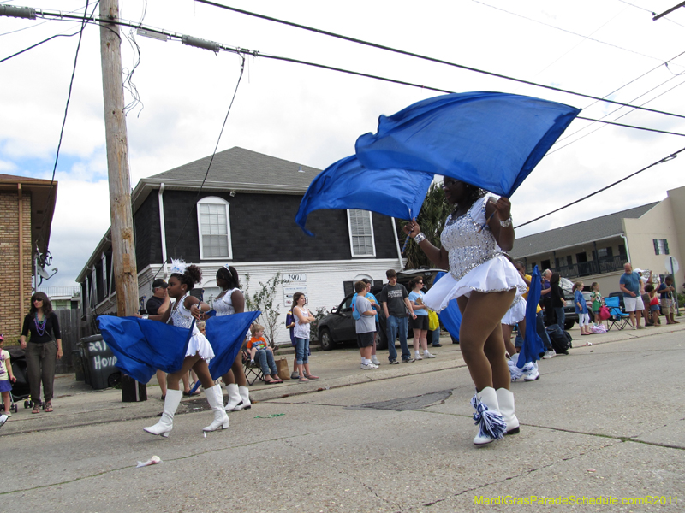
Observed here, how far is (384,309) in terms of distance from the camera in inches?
424

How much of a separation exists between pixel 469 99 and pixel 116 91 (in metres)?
6.60

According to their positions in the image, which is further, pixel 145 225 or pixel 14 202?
pixel 145 225

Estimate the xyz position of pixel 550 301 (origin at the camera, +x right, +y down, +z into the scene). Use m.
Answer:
(4.05, 0.88, 10.12)

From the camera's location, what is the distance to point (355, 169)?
4961 millimetres

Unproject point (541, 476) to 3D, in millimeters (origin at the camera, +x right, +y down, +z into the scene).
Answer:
(1043, 1155, 2719)

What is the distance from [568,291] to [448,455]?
15.0 m

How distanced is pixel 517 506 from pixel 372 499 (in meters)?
0.69

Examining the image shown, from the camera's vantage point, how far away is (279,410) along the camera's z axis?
6254mm

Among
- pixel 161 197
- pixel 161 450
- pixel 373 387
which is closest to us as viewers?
pixel 161 450

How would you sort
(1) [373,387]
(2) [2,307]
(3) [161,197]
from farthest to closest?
(3) [161,197] → (2) [2,307] → (1) [373,387]

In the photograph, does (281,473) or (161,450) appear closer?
(281,473)

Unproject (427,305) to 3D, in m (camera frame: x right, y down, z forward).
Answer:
(0.66, 0.38, 4.02)

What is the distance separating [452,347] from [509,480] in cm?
1101

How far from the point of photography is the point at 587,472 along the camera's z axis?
8.96 feet

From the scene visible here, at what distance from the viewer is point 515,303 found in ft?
20.7

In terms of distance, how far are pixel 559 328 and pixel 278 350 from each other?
1060cm

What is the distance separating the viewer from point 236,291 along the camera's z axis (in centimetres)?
620

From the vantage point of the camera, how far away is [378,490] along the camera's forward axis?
2730 mm

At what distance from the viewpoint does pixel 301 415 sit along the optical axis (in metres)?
5.65

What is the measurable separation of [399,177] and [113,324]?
124 inches

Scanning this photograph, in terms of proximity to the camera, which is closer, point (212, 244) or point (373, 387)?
point (373, 387)

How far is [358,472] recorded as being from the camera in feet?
10.1
